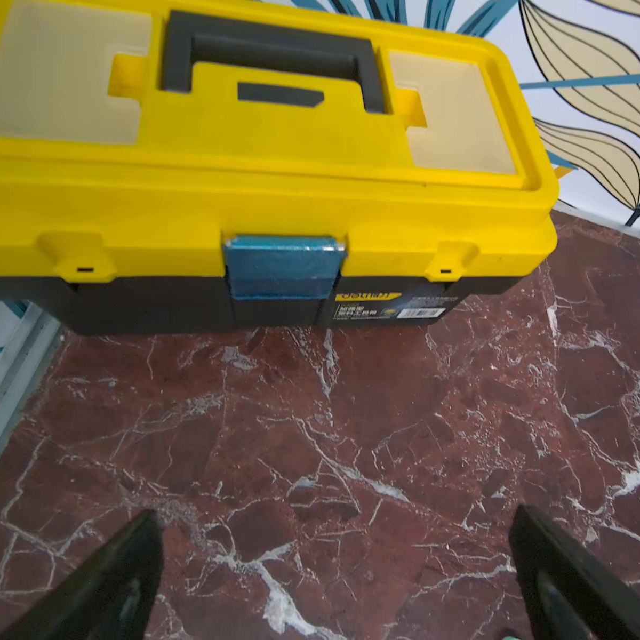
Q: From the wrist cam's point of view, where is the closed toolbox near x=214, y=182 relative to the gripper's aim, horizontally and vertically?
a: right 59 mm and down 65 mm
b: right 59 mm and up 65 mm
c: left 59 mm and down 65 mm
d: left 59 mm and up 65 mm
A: d
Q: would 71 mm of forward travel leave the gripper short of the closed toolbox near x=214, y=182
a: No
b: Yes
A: b
